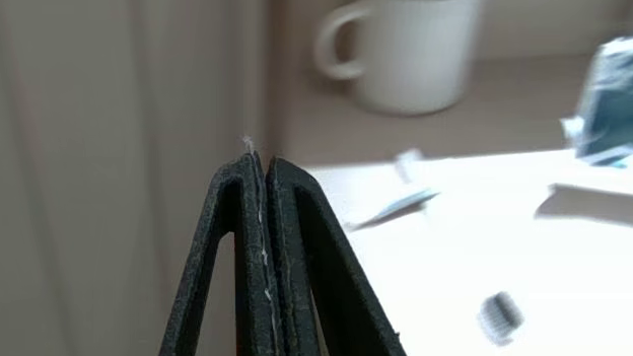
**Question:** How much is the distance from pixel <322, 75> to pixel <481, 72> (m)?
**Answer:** Approx. 0.134 meters

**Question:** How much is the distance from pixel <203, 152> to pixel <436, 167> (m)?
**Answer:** Approx. 0.219 meters

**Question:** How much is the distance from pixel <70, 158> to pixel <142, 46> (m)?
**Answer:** Approx. 0.126 meters

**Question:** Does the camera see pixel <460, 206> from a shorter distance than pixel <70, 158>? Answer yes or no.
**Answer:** Yes

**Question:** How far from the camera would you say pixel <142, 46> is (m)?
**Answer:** Approx. 0.524 meters

